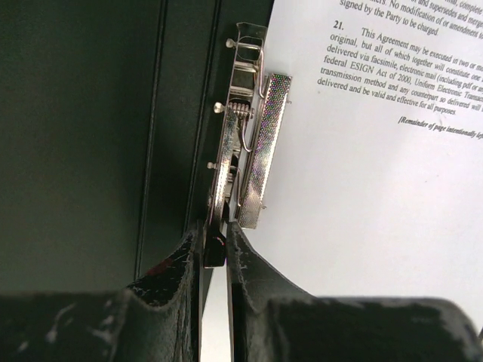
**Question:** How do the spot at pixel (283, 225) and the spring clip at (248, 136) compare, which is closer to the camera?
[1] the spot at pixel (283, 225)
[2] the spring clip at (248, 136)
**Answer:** [2]

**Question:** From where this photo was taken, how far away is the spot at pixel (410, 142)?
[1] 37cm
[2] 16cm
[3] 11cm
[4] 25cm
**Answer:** [2]

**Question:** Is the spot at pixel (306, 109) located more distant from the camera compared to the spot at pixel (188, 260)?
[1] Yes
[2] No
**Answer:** [1]

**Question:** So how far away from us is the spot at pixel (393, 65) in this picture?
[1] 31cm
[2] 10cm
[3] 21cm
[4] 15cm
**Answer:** [4]

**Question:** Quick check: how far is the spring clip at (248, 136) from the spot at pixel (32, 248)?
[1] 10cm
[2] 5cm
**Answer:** [1]

